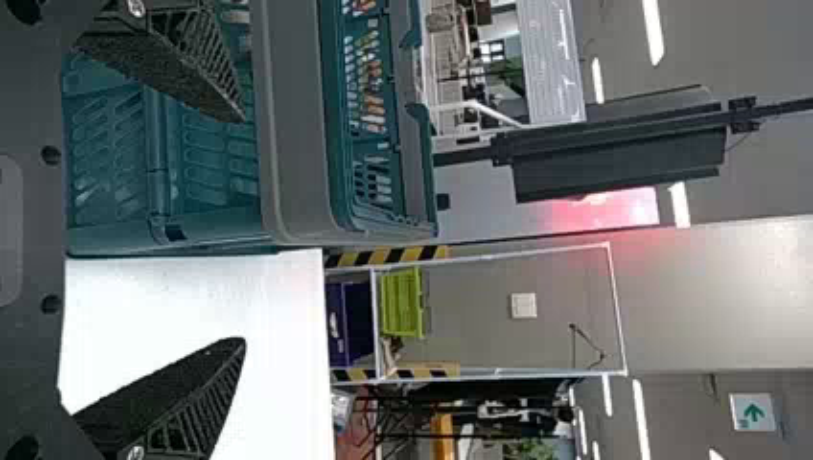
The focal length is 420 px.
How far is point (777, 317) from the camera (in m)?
1.900
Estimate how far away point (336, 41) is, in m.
0.259
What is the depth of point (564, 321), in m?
2.125
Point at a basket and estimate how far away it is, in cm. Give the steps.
Location: (399, 284)
Opposite edges: (399, 271), (403, 336)
Size in pixels = sqrt((403 - 399)**2 + (336 - 271)**2) = 65 px
True size ~ 31.1 cm
Distance = focal length * true size / size in pixels = 420 * 31.1 / 65 = 201.0 cm
